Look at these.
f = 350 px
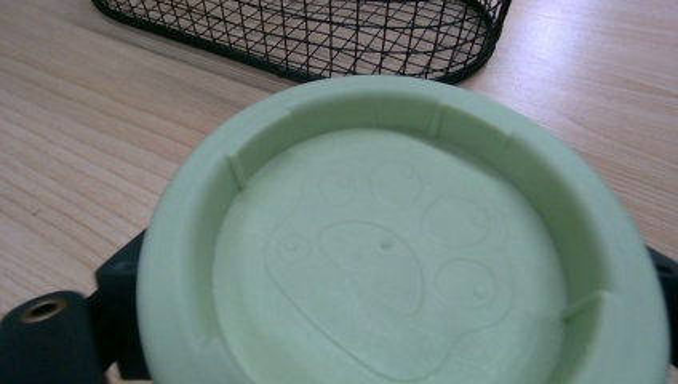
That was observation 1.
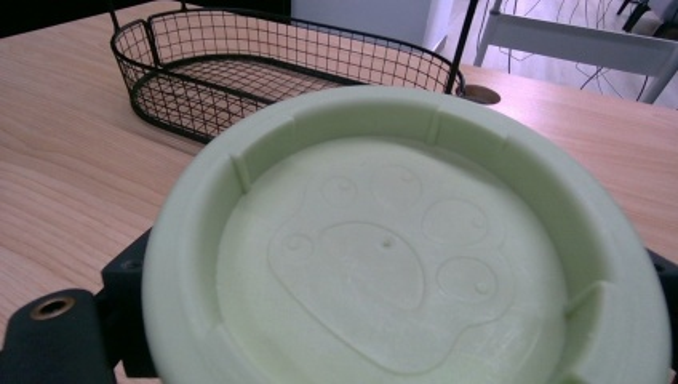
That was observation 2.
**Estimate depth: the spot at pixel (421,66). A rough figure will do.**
0.43 metres

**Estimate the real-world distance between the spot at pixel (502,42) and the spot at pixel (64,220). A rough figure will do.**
1.76 metres

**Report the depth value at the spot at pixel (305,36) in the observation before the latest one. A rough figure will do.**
0.21 metres

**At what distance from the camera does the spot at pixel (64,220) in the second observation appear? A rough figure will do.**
0.22 metres

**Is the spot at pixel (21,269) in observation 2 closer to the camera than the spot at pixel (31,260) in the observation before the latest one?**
no

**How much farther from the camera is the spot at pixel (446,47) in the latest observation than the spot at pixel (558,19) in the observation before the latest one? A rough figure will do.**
2.02 metres

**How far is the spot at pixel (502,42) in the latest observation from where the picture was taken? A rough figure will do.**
1.56 metres

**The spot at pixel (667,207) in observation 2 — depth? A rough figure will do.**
0.26 metres

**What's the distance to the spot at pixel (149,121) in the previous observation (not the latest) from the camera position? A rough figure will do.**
0.18 metres

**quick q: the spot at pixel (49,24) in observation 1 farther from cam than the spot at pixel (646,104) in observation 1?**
yes

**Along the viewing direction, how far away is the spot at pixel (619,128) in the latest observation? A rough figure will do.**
0.35 metres

